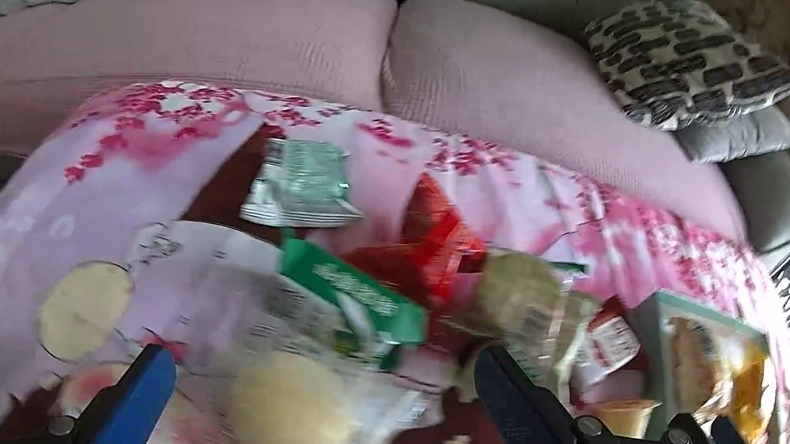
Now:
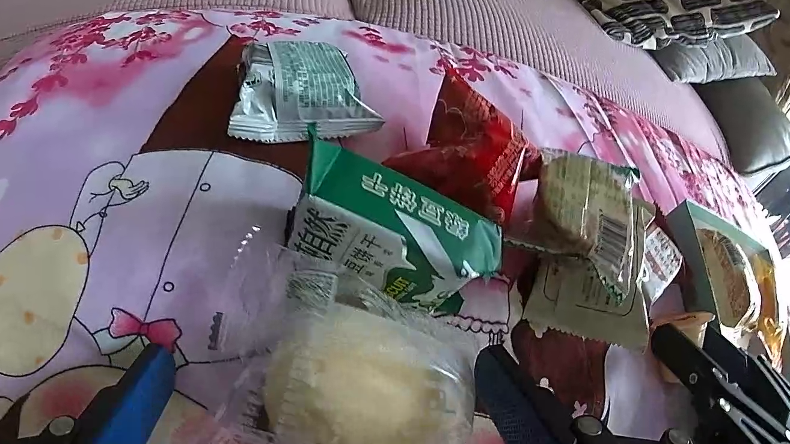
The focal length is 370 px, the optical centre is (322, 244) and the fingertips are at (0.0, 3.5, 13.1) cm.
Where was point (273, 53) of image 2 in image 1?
[285, 153]
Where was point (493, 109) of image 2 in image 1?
[448, 213]
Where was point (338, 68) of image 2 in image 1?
[333, 170]
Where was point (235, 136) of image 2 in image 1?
[247, 219]
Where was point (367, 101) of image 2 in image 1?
[354, 198]
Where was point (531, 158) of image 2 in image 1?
[472, 256]
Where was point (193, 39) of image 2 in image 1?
[232, 122]
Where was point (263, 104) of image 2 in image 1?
[270, 198]
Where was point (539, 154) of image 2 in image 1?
[483, 252]
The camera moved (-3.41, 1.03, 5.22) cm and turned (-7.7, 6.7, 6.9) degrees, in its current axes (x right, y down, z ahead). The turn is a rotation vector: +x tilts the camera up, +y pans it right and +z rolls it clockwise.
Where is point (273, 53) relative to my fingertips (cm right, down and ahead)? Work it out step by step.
Match in image 1: (285, 153)
Lens distortion: too large to triangulate
Depth ≈ 16.2 cm
Right of the camera ≈ -2.4 cm
Down from the camera ≈ -9.3 cm
Offset = (right, down, depth) − fingertips = (-2.4, -9.3, 16.2) − (0.0, 3.5, 13.1) = (-2.4, -12.8, 3.1) cm
Between the fingers? no
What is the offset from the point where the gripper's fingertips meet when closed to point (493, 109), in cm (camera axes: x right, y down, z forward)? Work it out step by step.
Match in image 1: (448, 213)
Lens distortion: too large to triangulate
Depth ≈ 14.1 cm
Right of the camera ≈ 7.5 cm
Down from the camera ≈ -5.9 cm
Offset = (right, down, depth) − fingertips = (7.5, -5.9, 14.1) − (0.0, 3.5, 13.1) = (7.5, -9.4, 1.0) cm
Between the fingers? no
